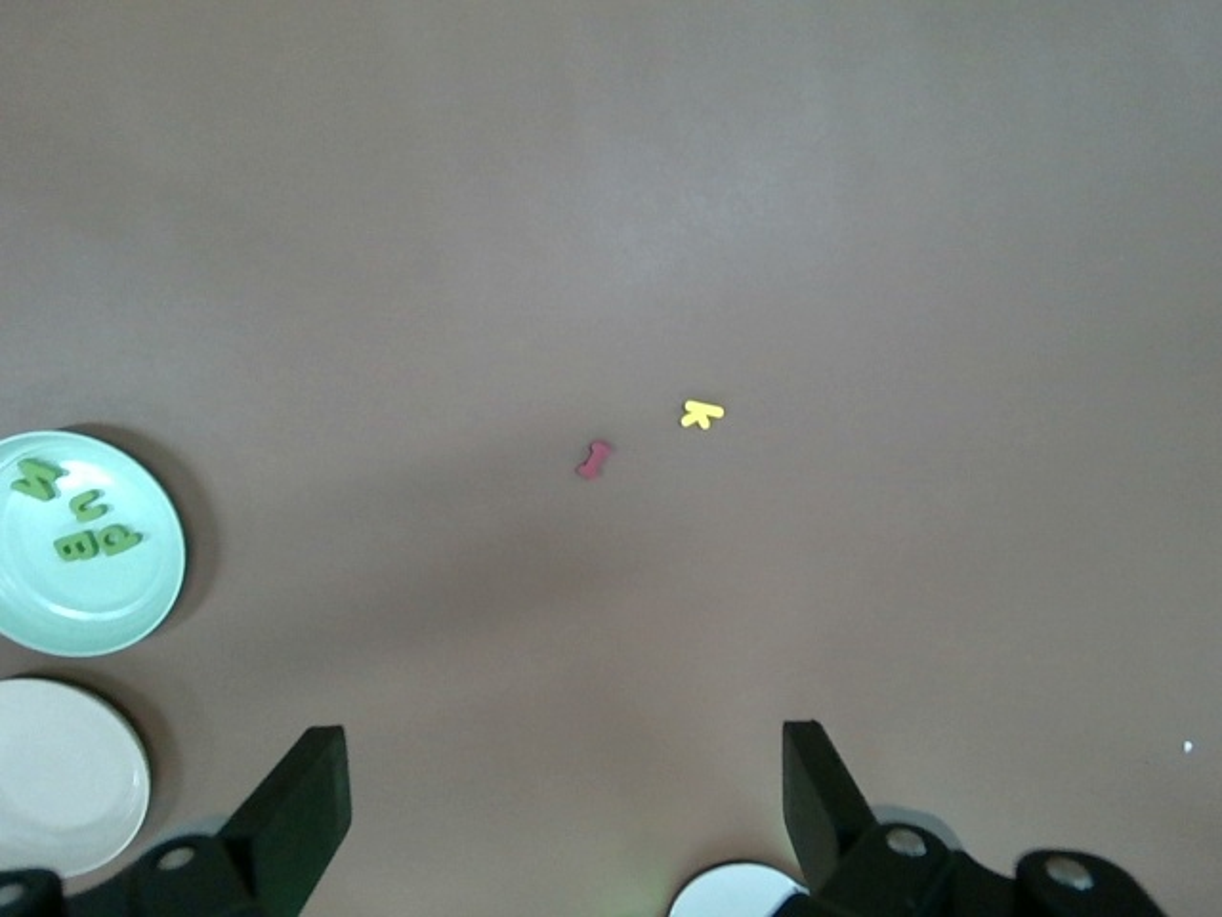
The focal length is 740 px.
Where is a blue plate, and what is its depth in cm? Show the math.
Position in the image: (90, 530)
Edges: (92, 438), (92, 654)
Size in the image = 654 - 438 = 216 px
Physical size: about 18.5 cm
Distance from the camera = focal length * physical size / size in the image = 740 * 18.5 / 216 = 63.4 cm
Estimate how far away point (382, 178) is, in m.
0.57
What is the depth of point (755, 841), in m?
0.69
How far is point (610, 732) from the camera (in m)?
0.67
